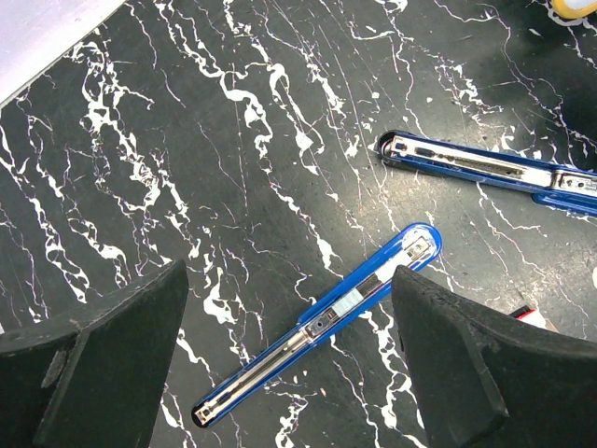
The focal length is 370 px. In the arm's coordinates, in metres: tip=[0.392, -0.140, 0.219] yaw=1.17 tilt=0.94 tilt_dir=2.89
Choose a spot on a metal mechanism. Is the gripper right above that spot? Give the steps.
Metal mechanism: pixel (417, 245)
Spot straight below the gripper: (334, 256)
Gap right in the picture ≈ 0.074 m
Gap up in the picture ≈ 0.012 m
Picture right, in the arm's axes = (cos(yaw), sin(yaw)) = (cos(1.17), sin(1.17)) = (0.390, 0.921)
Picture up, in the arm's axes = (-sin(yaw), cos(yaw)) = (-0.921, 0.390)
Move = gap right × picture right + gap up × picture up = 0.074 × (0.390, 0.921) + 0.012 × (-0.921, 0.390) = (0.018, 0.073) m
New position = tip + move = (0.392, -0.140) + (0.018, 0.073) = (0.410, -0.067) m
Distance to move = √(0.018² + 0.073²) = 0.075 m
Lined up (within 0.02 m)? 0.075 ≥ 0.02, so no
